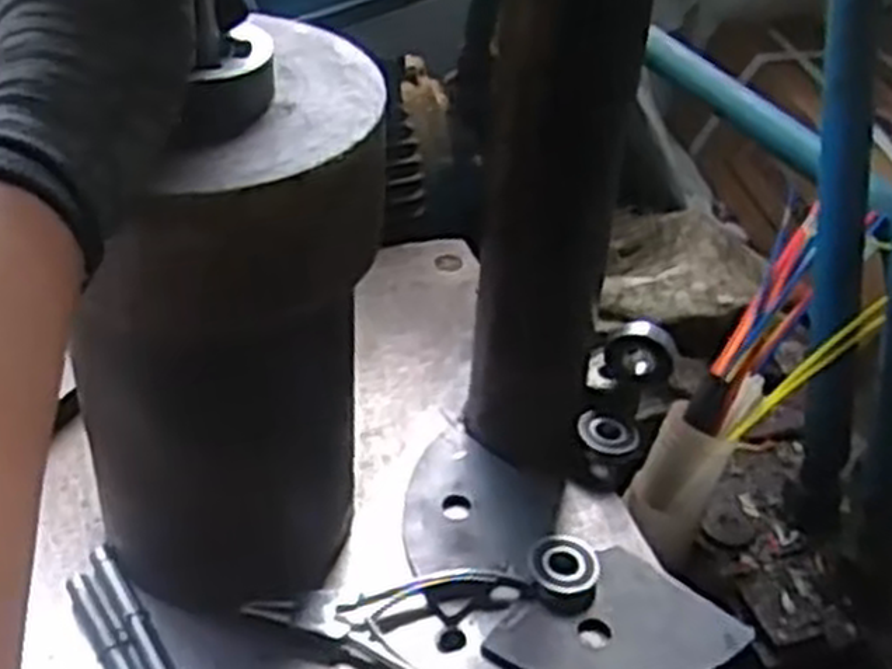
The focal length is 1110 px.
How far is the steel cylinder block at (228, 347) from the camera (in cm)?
50.2
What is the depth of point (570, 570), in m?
0.54
